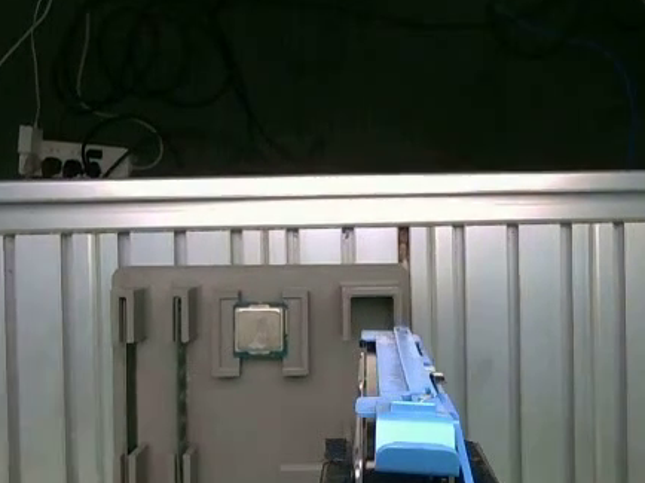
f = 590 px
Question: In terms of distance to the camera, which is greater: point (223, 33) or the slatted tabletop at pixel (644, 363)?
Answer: That would be point (223, 33).

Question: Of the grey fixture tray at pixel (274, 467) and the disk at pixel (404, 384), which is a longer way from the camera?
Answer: The grey fixture tray is deeper.

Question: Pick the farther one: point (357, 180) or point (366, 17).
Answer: Point (366, 17), by depth.

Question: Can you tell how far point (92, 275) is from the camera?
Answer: 433mm or so.

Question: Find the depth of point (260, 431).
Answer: Roughly 421mm.

